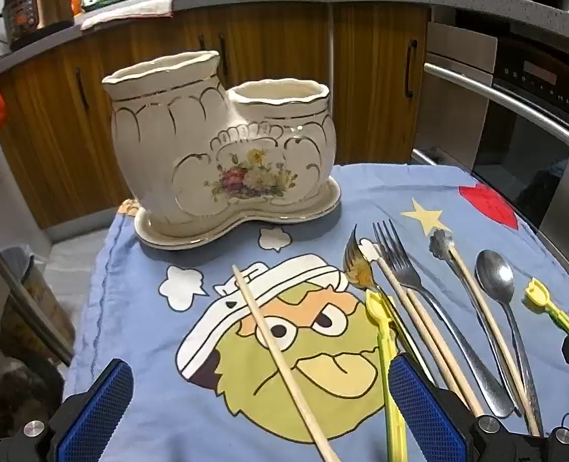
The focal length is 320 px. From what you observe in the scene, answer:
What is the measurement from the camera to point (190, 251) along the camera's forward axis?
0.849ft

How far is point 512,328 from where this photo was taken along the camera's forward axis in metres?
0.189

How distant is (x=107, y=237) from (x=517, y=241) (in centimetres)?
41.5

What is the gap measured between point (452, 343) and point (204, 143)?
0.709 ft

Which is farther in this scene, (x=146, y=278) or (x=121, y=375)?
(x=146, y=278)

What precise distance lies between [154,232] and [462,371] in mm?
259

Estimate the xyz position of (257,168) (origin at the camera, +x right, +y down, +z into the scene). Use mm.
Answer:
(-19, -46, 231)

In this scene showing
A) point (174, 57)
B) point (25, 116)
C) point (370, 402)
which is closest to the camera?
point (370, 402)

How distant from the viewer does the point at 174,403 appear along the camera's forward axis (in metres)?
0.156

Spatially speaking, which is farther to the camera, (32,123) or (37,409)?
(32,123)

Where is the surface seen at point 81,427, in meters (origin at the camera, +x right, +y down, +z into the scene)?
(-0.056, 0.053, 0.061)

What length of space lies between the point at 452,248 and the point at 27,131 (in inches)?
47.50

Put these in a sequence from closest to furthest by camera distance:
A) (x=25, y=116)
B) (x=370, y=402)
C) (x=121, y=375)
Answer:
(x=121, y=375) → (x=370, y=402) → (x=25, y=116)

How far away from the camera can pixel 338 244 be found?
0.269 m

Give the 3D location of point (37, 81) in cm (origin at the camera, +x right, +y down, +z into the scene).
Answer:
(-77.1, -52.4, 70.2)

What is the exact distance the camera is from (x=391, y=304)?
0.204m

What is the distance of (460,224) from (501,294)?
0.097 meters

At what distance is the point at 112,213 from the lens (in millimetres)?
1106

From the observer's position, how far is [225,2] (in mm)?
774

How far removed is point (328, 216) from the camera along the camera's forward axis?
0.297 metres

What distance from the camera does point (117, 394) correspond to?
0.089 meters

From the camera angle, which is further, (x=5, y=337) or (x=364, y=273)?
(x=5, y=337)

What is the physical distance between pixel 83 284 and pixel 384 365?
1.046m
